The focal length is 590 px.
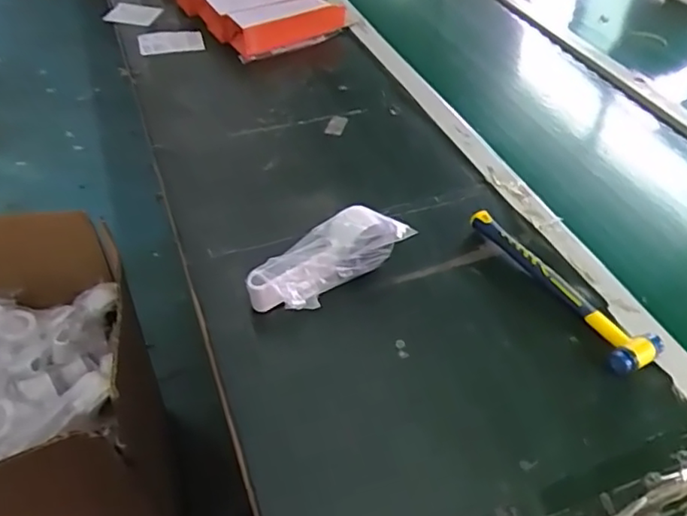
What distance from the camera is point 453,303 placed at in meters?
0.628

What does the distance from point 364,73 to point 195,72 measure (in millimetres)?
282

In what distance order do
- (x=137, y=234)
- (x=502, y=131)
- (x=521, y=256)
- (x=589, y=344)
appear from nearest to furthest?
(x=589, y=344)
(x=521, y=256)
(x=502, y=131)
(x=137, y=234)

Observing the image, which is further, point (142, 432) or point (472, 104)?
point (472, 104)

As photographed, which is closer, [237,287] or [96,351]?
[237,287]

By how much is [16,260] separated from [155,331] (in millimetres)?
502

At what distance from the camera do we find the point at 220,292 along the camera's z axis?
0.639m

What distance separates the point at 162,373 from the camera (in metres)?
1.490

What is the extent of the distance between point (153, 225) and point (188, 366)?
599mm

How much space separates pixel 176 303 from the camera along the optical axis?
4.933ft

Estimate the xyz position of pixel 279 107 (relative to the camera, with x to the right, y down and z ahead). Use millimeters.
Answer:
(-97, -227, 896)

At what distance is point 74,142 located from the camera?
210.7 cm

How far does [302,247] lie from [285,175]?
0.207 metres

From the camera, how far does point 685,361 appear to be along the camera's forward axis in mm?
577

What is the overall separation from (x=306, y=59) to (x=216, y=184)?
377 millimetres

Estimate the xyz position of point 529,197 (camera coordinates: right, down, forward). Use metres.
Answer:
(0.237, -0.077, 0.753)

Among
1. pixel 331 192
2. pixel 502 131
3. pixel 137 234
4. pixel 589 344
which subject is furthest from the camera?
pixel 137 234

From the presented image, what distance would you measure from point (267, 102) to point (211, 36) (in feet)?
0.821

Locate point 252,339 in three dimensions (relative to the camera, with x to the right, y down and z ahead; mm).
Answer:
(-95, 85, 617)

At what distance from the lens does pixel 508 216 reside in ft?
2.415

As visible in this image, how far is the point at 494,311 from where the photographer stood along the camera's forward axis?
624mm

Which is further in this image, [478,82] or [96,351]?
[478,82]

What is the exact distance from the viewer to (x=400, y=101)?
3.052ft
